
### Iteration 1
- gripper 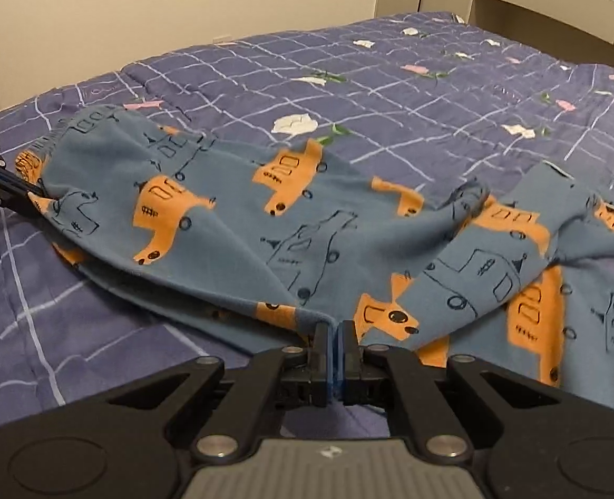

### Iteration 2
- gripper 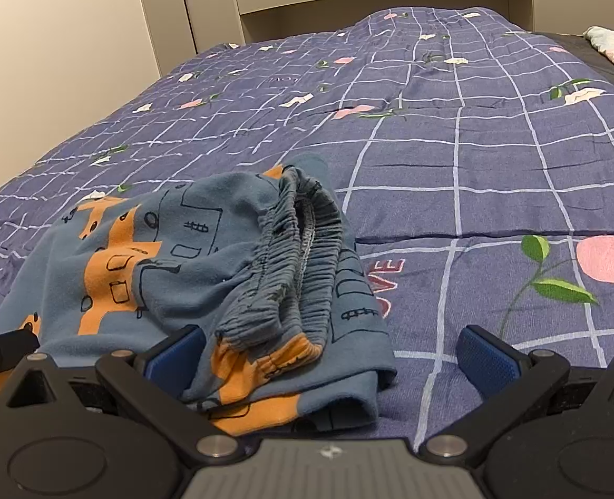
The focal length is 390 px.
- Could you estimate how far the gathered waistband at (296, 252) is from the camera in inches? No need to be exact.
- In camera coordinates, the gathered waistband at (296, 252) has a depth of 6 in.
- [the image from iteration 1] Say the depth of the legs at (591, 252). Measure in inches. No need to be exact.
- The camera's distance to the legs at (591, 252) comes out to 9 in.
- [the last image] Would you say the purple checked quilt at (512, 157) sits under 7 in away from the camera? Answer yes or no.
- No.
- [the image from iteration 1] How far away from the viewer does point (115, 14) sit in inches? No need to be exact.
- The range from the camera to point (115, 14) is 41 in.
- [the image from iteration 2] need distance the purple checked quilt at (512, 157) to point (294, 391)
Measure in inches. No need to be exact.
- The direct distance between the purple checked quilt at (512, 157) and point (294, 391) works out to 9 in.
